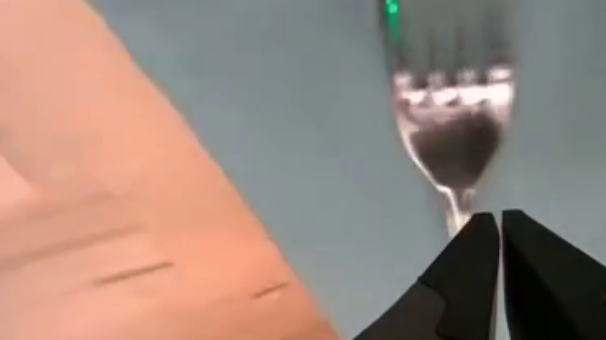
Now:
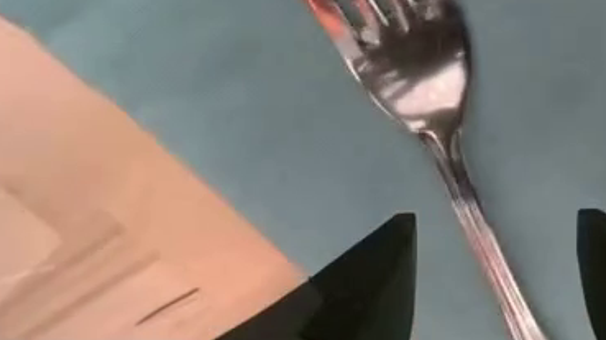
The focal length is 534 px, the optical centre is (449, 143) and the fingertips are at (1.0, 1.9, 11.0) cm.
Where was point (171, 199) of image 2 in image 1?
[176, 180]
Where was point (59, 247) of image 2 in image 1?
[29, 198]
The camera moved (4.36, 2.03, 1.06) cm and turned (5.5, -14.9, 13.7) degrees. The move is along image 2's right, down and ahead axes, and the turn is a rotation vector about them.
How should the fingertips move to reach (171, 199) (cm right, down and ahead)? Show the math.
In image 1: (176, 180)
Lens distortion: small
With the camera's turn undone = (176, 180) rotated by (-5.5, 14.9, -13.7) degrees = (351, 270)
Parallax in x = 351 - 171 = 180 px
Pixels from centre = 351 - 449 = -98 px
Depth = (focal length · move right - pixels from centre · move ahead) / parallax = (534 · 4.36 - (-98) · 1.06) / 180 = (2328.24 - (-103.88)) / 180 = 2432.12 / 180 = 13.5 cm
Right of the camera = (x - centre x) · depth / focal length = (171 - 449) · 13.5 / 534 = -7.0 cm
Down from the camera = (y - centre y) · depth / focal length = (199 - 143) · 13.5 / 534 = 1.4 cm
Offset = (right, down, depth) - fingertips = (-7.0, 1.4, 13.5) - (1.0, 1.9, 11.0) = (-8.0, -0.5, 2.5) cm
Between the fingers? no
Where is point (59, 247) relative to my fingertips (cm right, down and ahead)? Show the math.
In image 1: (29, 198)
Lens distortion: small
With the camera's turn undone = (29, 198) rotated by (-5.5, 14.9, -13.7) degrees = (238, 310)
Parallax in x = 238 - 59 = 179 px
Pixels from centre = 238 - 449 = -211 px
Depth = (focal length · move right - pixels from centre · move ahead) / parallax = (534 · 4.36 - (-211) · 1.06) / 179 = (2328.24 - (-223.66)) / 179 = 2551.9 / 179 = 14.3 cm
Right of the camera = (x - centre x) · depth / focal length = (59 - 449) · 14.3 / 534 = -10.4 cm
Down from the camera = (y - centre y) · depth / focal length = (247 - 143) · 14.3 / 534 = 2.8 cm
Offset = (right, down, depth) - fingertips = (-10.4, 2.8, 14.3) - (1.0, 1.9, 11.0) = (-11.4, 0.9, 3.3) cm
Between the fingers? no
